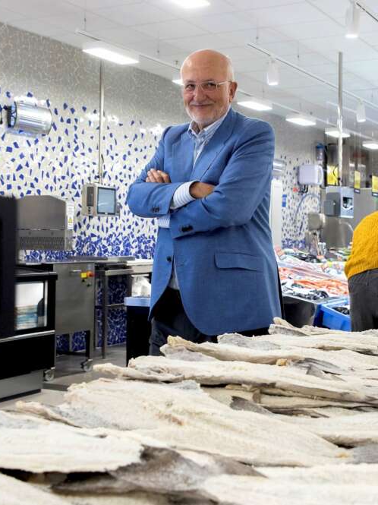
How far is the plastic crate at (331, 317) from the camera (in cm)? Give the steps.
Endpoints: (315, 316), (350, 316)
Physical span ≈ 26.0 cm
Apparent span = 350 − 315 = 35 px
Focal length ≈ 680 px
Distance = focal length × physical span ÷ apparent span = 680 × 26.0 ÷ 35 = 505.1 cm
